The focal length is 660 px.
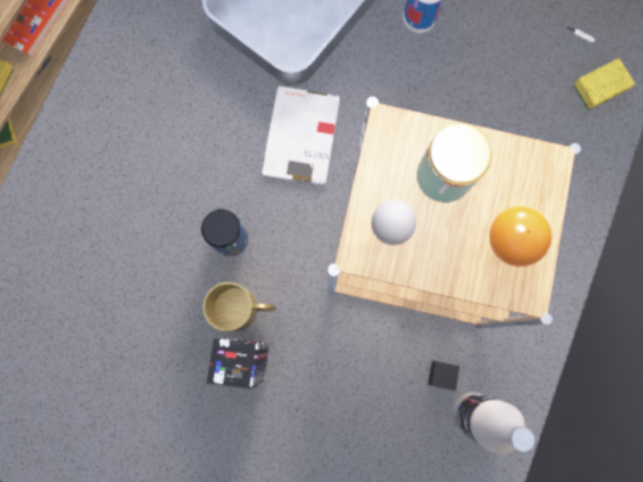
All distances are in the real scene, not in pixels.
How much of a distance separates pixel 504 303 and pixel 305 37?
0.70 meters

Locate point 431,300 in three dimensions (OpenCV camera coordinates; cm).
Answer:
(17.0, 9.2, 101.7)

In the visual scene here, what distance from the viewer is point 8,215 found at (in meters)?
1.24

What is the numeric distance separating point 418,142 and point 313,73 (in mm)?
468

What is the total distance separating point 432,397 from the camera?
3.884 feet

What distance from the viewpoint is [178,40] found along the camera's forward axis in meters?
1.28

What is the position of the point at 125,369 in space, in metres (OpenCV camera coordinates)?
(-0.346, 0.227, 1.195)

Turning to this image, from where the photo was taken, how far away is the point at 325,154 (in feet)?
4.07

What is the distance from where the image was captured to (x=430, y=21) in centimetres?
124.5

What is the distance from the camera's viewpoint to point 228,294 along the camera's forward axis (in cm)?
120.9

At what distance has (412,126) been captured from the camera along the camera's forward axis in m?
0.87

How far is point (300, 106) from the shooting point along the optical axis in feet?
4.11

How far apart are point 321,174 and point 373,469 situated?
21.00 inches

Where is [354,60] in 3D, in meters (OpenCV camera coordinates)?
(0.065, -0.351, 1.277)

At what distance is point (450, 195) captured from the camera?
80.6cm

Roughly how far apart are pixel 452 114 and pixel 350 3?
300 mm
